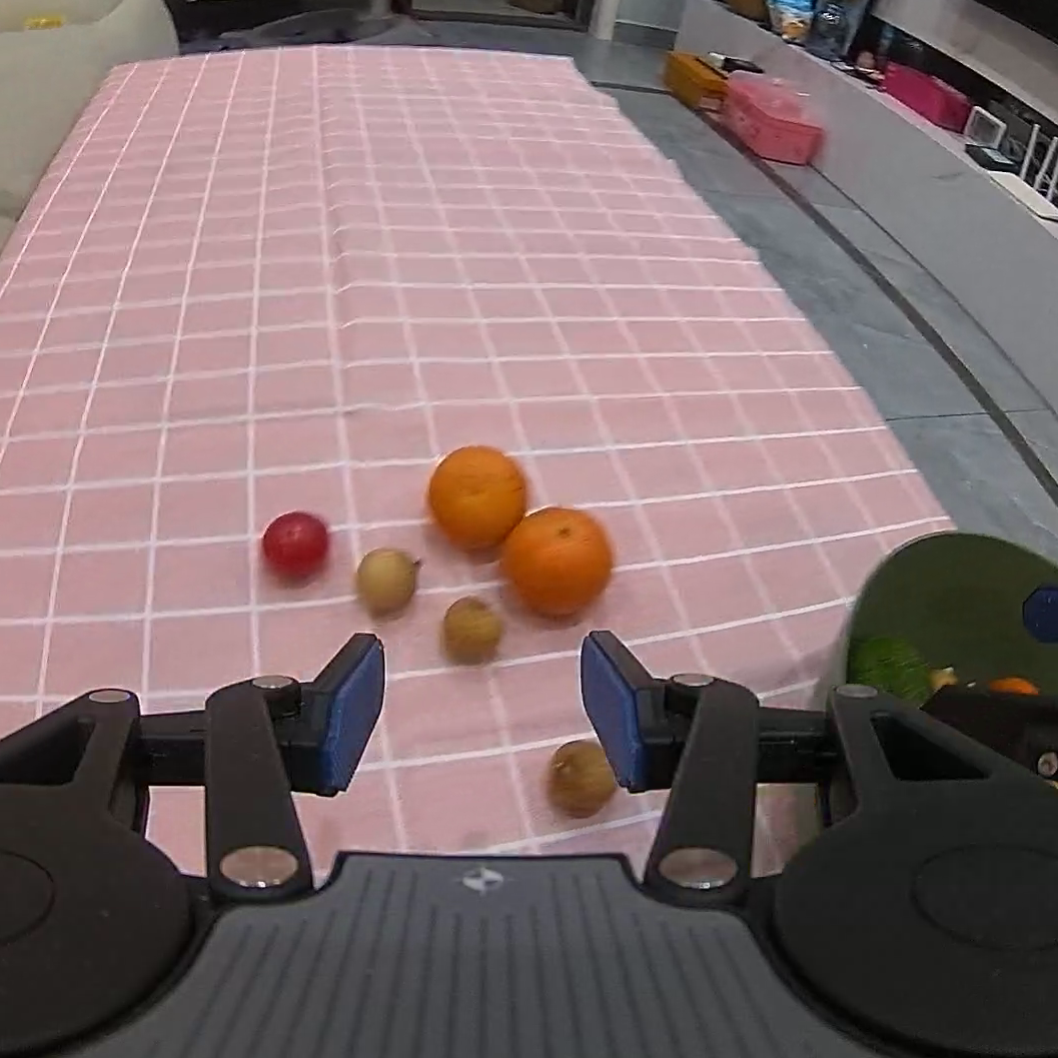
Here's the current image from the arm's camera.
Operator: For this image, determine the depth of the red cherry tomato at <296, 538>.
Robot: 30.5 cm.
Operator: How wide is the red cherry tomato at <296, 538>, for grasping purposes?
Robot: 2.8 cm.
Operator: Which is the more distant of the green bowl at <947, 592> and the pink cloth at <290, 275>?
Robot: The pink cloth.
